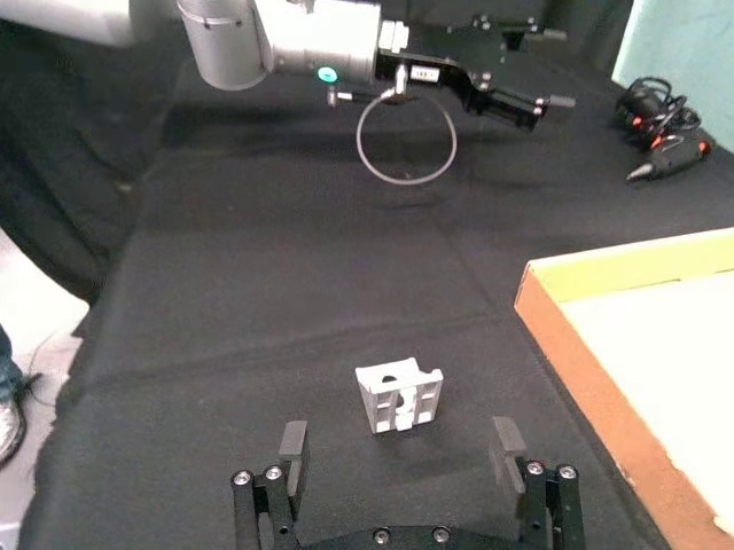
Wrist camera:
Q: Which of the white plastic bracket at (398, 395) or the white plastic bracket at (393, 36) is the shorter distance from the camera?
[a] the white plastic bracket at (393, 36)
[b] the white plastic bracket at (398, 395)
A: [b]
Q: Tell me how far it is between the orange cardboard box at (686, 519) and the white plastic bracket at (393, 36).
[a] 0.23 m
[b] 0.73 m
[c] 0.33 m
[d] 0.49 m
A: [c]
